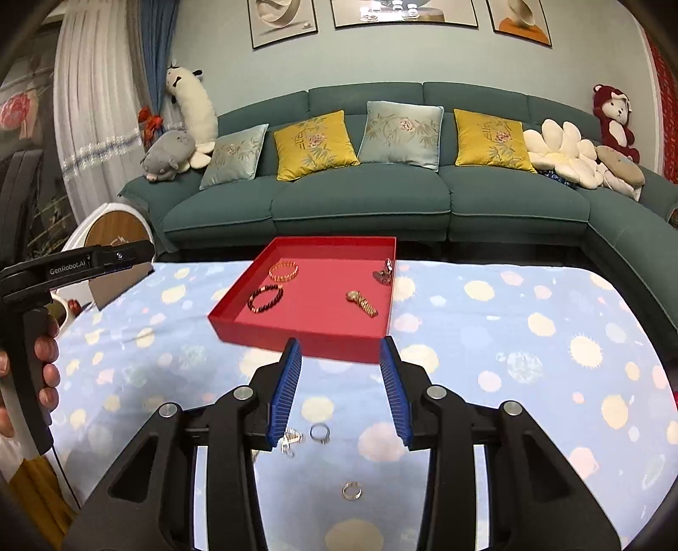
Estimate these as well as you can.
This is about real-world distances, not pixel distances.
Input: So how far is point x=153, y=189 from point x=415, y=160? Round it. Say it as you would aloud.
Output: One hundred forty-one centimetres
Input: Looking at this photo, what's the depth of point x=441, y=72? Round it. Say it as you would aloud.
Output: One hundred sixteen centimetres
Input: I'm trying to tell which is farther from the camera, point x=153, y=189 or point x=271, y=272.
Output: Point x=153, y=189
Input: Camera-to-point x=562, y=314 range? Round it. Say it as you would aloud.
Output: Twenty-nine centimetres
